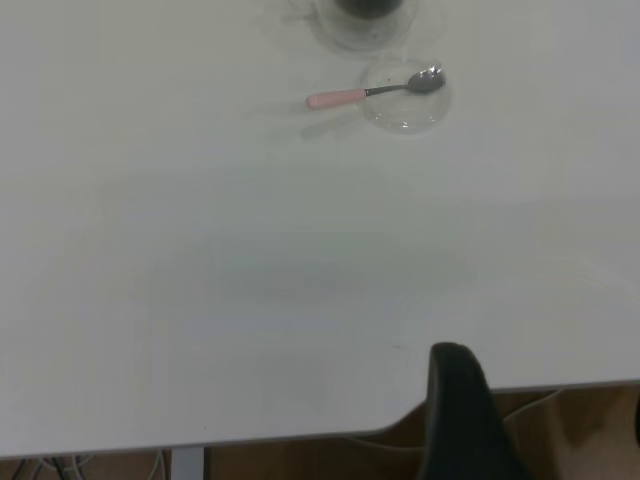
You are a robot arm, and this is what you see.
[INFO] farther one between the point at (314, 415) and the point at (249, 15): the point at (249, 15)
[INFO] farther one between the point at (170, 109) and the point at (1, 345): the point at (170, 109)
[INFO] the point at (174, 251) camera distance: 50.9 centimeters
[INFO] range the point at (249, 15) to the point at (314, 415): 40.3 centimeters
[INFO] depth of the point at (384, 378): 47.1 centimeters
[INFO] depth at the point at (546, 342): 48.8 centimeters
[INFO] distance the point at (170, 109) to the point at (546, 342): 38.7 centimeters
